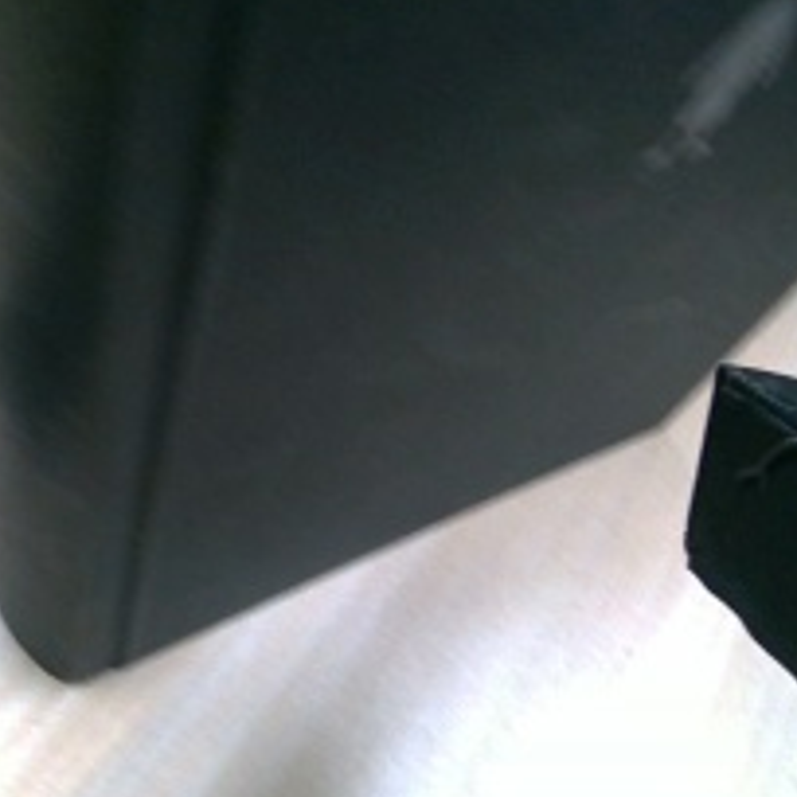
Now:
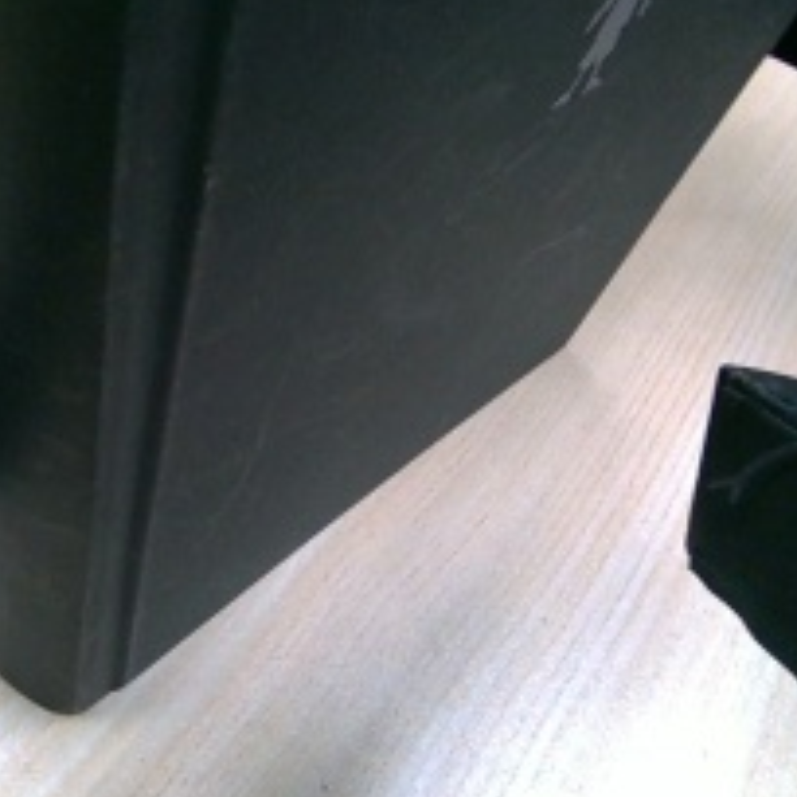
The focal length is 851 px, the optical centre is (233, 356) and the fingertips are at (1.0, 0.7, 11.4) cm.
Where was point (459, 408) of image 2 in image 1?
[524, 467]
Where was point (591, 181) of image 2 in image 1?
[696, 253]
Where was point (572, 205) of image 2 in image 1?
[669, 274]
